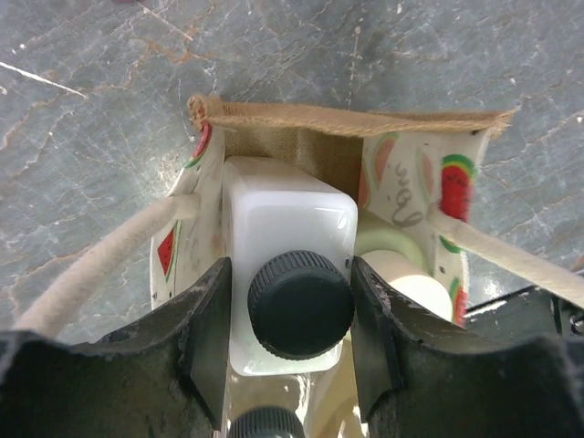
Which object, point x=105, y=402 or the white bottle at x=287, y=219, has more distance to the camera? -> white bottle at x=287, y=219
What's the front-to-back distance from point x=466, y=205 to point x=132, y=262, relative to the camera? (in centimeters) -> 13.2
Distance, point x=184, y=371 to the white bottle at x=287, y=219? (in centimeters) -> 6.2
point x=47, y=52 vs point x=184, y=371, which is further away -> point x=47, y=52
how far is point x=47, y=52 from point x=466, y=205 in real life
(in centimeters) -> 29.2
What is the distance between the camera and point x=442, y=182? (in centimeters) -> 18.2
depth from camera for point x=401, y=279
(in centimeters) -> 16.0
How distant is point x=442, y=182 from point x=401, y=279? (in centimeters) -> 5.8
